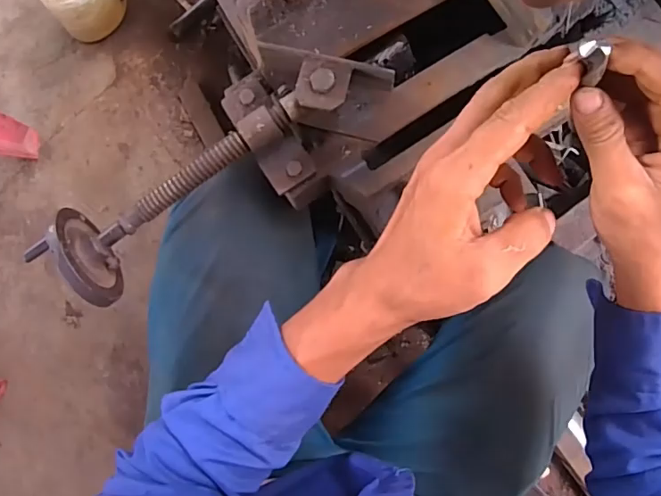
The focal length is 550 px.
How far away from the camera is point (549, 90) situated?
0.777 ft

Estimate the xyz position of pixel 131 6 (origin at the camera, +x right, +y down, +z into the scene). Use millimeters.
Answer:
(-381, -417, 879)

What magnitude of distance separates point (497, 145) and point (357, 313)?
0.389ft

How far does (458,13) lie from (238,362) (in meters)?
0.484

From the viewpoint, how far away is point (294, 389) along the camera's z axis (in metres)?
0.318

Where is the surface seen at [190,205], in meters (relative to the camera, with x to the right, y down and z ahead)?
(-0.142, -0.040, 0.542)

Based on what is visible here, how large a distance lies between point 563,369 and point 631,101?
29.1 cm

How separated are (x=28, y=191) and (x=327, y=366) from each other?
80.5cm

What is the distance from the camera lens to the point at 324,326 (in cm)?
31.3

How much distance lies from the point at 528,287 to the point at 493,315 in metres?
0.042

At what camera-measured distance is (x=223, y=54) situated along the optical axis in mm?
865

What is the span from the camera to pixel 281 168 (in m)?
0.472

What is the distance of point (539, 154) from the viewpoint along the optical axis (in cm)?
29.6

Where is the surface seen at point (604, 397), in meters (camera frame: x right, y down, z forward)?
(0.182, 0.107, 0.332)

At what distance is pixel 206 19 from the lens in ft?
2.843

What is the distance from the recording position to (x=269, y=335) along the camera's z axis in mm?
343

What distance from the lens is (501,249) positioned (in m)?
0.256
